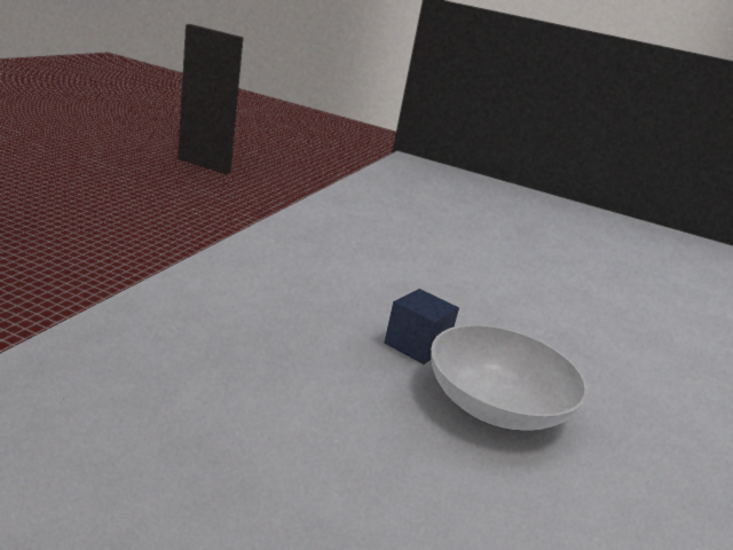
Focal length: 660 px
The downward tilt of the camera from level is 25 deg.
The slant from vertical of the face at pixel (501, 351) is 39 deg.
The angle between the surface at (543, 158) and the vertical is 0 deg.
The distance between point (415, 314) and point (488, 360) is 9.2 centimeters.
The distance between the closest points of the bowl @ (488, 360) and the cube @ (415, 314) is 0.8 centimeters.
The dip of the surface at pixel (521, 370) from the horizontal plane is 38 deg.
